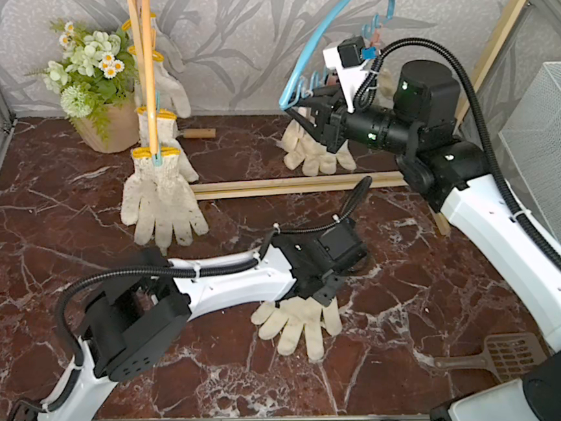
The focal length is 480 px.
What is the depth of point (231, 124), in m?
1.213
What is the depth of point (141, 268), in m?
0.524
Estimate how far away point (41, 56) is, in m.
1.133
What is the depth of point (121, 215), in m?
0.822
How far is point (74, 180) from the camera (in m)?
1.105
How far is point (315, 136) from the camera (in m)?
0.678
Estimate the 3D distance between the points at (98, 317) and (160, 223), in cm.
32.0
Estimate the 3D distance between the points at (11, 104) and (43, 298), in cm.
55.4
